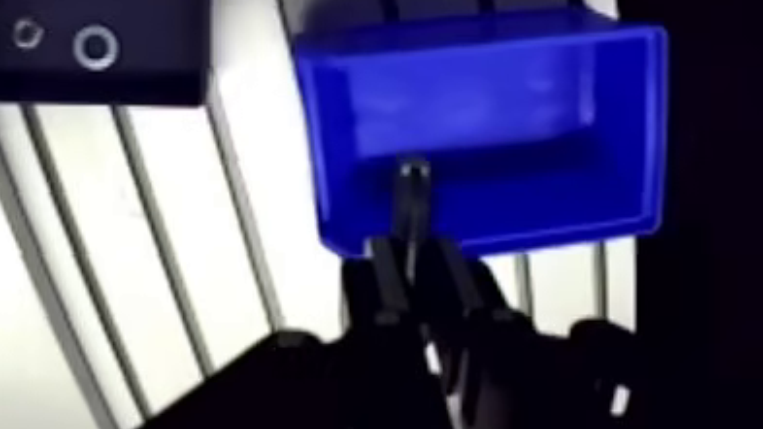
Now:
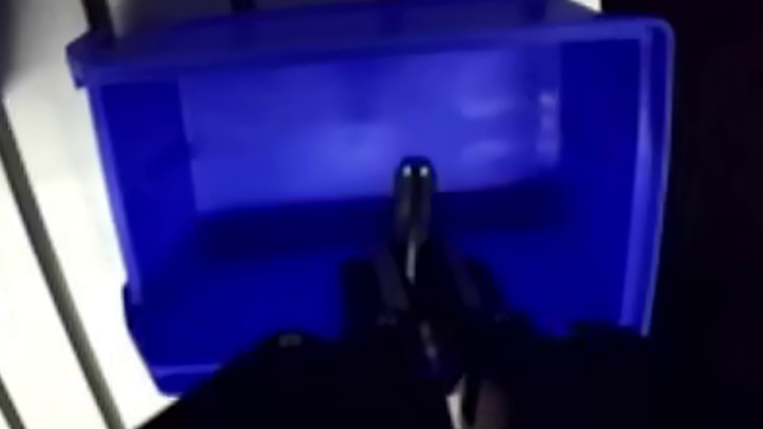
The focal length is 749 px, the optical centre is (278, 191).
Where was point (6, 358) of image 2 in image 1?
[197, 279]
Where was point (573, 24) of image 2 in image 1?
[600, 31]
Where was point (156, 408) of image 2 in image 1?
[311, 311]
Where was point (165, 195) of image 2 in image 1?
[341, 145]
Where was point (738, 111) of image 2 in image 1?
[722, 93]
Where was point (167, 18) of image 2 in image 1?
[340, 26]
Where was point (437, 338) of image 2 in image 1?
on the gripper
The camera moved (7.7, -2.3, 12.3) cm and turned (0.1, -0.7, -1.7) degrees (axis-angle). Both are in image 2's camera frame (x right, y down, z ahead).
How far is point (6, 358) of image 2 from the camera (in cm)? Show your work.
In image 1: (197, 279)
Lens distortion: too large to triangulate
Estimated depth ≈ 30.8 cm
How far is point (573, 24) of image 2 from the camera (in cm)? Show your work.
In image 1: (600, 31)
Lens distortion: too large to triangulate
Estimated depth ≈ 18.1 cm
